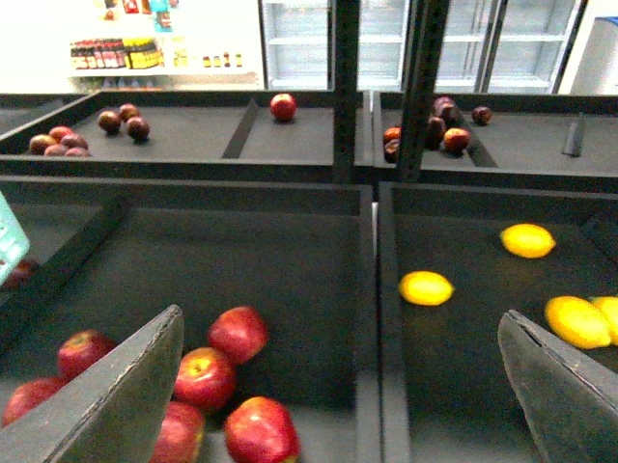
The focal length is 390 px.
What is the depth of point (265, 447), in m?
0.40
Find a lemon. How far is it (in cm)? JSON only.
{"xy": [425, 287], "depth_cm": 63.3}
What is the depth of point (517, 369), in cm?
9.2
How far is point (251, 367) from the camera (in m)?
0.55
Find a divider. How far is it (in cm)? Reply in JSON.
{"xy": [376, 319], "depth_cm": 54.9}
